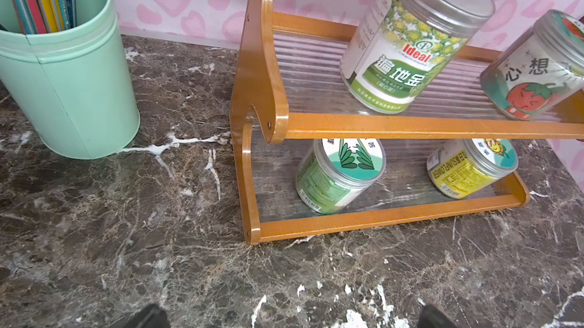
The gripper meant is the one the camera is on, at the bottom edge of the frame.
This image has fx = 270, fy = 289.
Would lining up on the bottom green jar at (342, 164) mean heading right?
yes

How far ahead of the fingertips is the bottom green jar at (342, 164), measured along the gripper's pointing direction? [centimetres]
19.3 cm in the pointing direction.

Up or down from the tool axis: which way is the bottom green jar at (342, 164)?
Shift down.

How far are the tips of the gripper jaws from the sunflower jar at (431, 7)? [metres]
0.201 m in a straight line.

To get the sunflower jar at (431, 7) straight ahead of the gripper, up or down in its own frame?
The gripper should go up.

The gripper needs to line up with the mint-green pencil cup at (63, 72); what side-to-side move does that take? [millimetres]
About 182 mm to the left, I think.

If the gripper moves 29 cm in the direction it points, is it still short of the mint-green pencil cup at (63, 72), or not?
no

